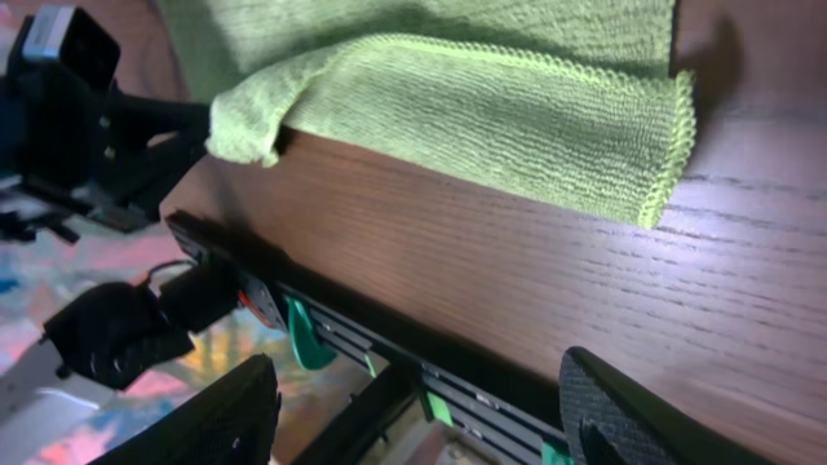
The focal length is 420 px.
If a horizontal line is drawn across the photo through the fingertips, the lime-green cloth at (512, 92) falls above it.
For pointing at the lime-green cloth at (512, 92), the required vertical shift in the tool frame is up.
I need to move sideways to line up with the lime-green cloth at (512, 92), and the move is 0.033m right.
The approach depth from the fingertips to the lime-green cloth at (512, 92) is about 0.072m.
